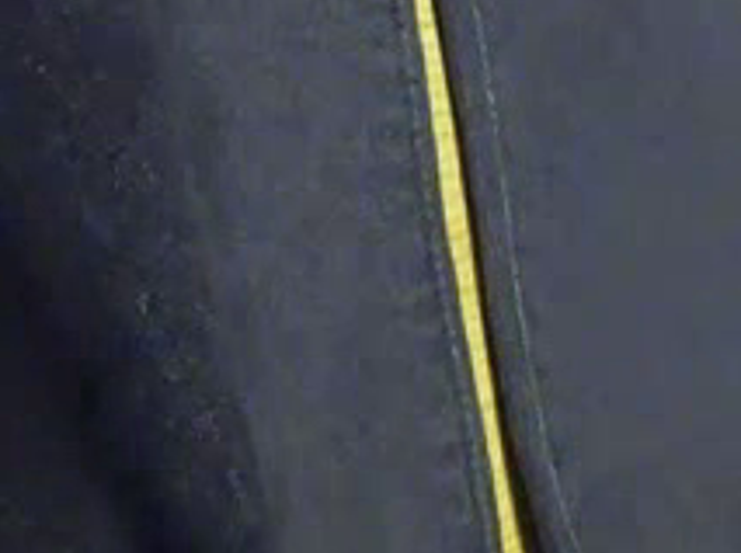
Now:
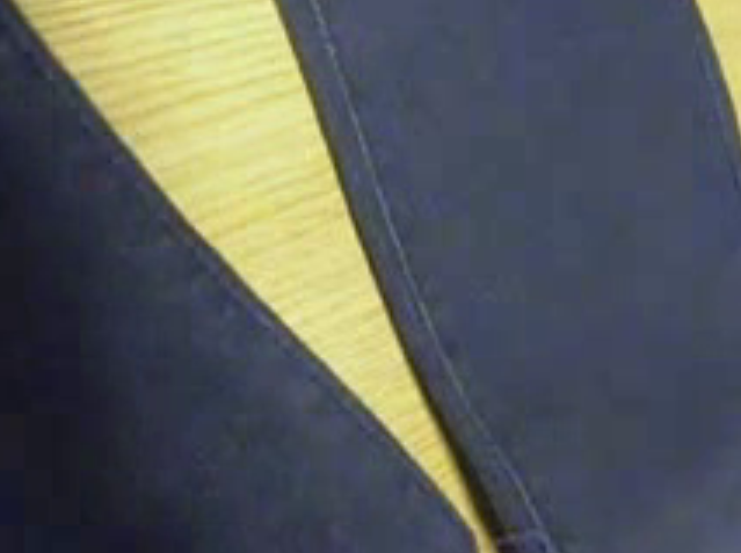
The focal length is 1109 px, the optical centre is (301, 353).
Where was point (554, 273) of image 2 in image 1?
[640, 376]
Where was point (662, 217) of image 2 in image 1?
[731, 330]
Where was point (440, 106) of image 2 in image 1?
[567, 175]
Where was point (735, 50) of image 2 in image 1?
out of view
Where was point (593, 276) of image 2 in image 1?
[669, 384]
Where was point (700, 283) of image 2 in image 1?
out of view
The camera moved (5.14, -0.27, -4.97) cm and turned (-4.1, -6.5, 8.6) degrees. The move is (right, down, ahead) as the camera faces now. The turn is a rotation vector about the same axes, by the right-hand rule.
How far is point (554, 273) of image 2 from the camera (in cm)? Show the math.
Same point in image 1: (640, 376)
Lens distortion: too large to triangulate
Depth ≈ 35.4 cm
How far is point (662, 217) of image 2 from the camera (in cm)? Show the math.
Same point in image 1: (731, 330)
Lens distortion: too large to triangulate
Depth ≈ 39.9 cm
